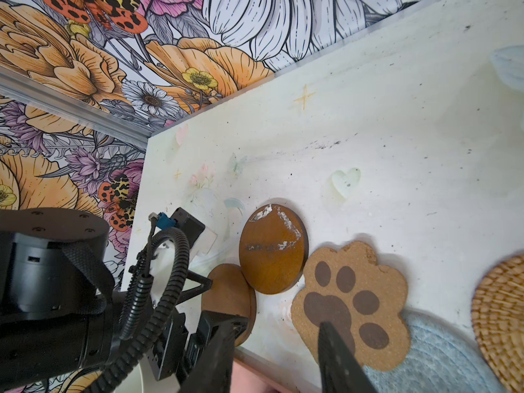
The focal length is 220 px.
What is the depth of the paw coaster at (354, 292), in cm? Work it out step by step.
Real size: about 11.7 cm
Edge pixels: (291, 310), (404, 304)
Size in the image = sqrt((404 - 291)^2 + (310 - 304)^2) = 113 px
Distance = focal length * real size / size in the image = 220 * 11.7 / 113 = 22.8 cm
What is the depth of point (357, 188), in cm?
24.1
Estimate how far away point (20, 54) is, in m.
0.40
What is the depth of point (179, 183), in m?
0.48
